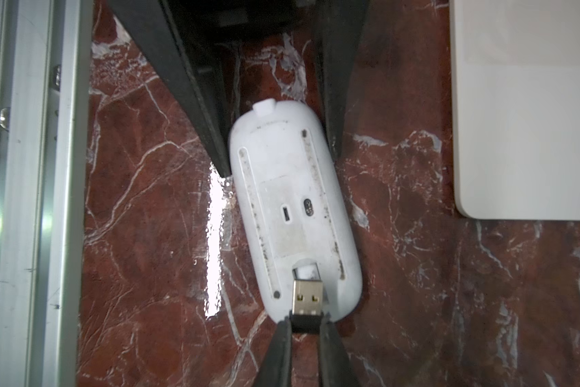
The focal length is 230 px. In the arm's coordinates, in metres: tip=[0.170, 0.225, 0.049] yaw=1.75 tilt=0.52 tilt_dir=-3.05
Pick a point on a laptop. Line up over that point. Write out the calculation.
Laptop: at (545, 57)
Going straight down, the gripper lands at: (306, 332)
Gap right in the image ≈ 0.143 m
Gap up in the image ≈ 0.133 m
Image right, in the arm's axes = (cos(yaw), sin(yaw)) = (cos(1.75), sin(1.75)) = (-0.178, 0.984)
Image up, in the arm's axes = (-sin(yaw), cos(yaw)) = (-0.984, -0.178)
Move = gap right * image right + gap up * image up = 0.143 * (-0.178, 0.984) + 0.133 * (-0.984, -0.178) = (-0.156, 0.117) m
Target = tip + move = (0.170, 0.225) + (-0.156, 0.117) = (0.014, 0.342) m
Distance to move = sqrt((-0.156)^2 + 0.117^2) = 0.195 m
Lined up before moving (within 0.02 m)? 0.195 >= 0.02, so no
